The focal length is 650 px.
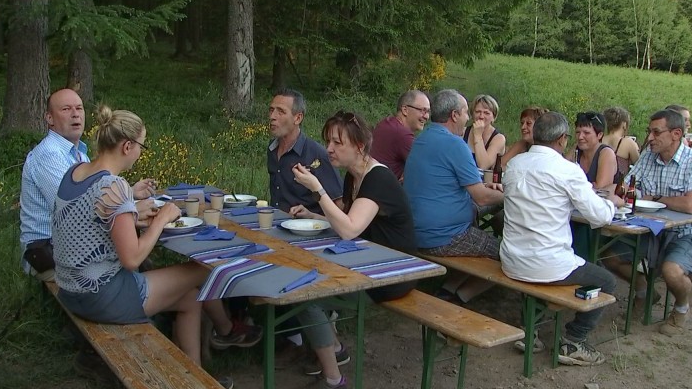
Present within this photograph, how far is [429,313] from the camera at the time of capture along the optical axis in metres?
3.72

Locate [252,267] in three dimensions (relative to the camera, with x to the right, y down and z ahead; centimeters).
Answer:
(-46, 36, 322)

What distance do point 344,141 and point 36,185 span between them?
1899mm

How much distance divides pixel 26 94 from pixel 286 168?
535 centimetres

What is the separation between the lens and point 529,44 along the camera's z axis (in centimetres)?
5376

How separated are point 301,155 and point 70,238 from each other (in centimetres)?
199

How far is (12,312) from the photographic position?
14.5 feet

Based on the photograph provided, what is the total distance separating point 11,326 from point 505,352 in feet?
11.0

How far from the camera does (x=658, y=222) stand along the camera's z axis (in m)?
4.75

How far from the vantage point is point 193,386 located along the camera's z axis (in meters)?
2.79

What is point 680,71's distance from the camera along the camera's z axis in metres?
52.5

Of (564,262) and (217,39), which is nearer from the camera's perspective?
(564,262)

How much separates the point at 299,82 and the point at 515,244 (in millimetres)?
13494

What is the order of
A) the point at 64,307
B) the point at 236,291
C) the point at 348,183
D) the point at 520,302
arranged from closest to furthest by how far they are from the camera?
the point at 236,291
the point at 64,307
the point at 348,183
the point at 520,302

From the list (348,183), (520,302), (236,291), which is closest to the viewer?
(236,291)

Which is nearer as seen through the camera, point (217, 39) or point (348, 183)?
point (348, 183)

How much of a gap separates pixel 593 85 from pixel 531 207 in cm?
2388

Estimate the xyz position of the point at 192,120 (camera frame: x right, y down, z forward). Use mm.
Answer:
(-2720, -1311, 11551)

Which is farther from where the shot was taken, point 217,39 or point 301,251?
point 217,39

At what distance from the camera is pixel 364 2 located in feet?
43.1

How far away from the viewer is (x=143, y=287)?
11.3 feet

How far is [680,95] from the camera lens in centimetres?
2703

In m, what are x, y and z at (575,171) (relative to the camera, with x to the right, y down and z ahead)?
(1.43, -0.14, 4.09)
